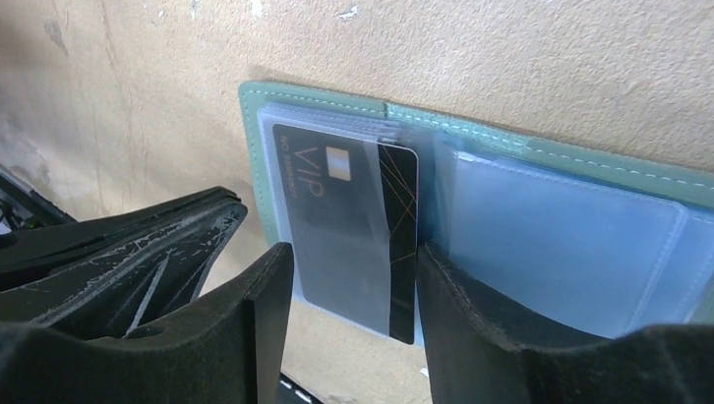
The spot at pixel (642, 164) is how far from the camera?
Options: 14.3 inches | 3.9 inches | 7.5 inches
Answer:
3.9 inches
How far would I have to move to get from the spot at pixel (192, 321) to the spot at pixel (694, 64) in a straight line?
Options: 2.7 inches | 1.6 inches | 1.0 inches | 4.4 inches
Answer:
4.4 inches
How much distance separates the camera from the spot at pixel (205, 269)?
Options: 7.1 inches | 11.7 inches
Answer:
7.1 inches
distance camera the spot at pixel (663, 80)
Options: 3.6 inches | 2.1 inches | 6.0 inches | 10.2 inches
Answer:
3.6 inches
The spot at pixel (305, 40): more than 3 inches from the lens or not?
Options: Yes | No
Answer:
Yes
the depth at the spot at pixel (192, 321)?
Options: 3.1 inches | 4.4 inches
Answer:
3.1 inches
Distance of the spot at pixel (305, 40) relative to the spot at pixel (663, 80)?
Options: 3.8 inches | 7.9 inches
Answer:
3.8 inches
